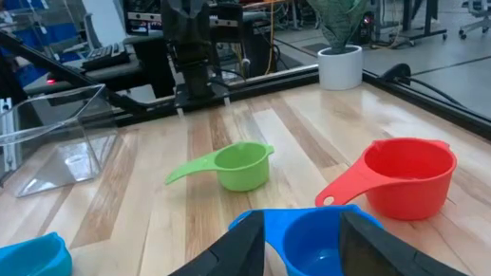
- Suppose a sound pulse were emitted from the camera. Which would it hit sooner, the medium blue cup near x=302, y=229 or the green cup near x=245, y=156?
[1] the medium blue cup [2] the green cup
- 1
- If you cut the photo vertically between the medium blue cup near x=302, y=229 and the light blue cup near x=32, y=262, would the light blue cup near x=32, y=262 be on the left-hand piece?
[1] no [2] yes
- 2
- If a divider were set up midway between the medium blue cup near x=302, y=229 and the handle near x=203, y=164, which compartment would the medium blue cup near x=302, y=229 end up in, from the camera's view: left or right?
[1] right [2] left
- 1
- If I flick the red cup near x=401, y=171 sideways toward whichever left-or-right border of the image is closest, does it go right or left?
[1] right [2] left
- 1
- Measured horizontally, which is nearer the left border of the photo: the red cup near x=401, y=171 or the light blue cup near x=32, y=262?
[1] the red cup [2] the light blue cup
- 2
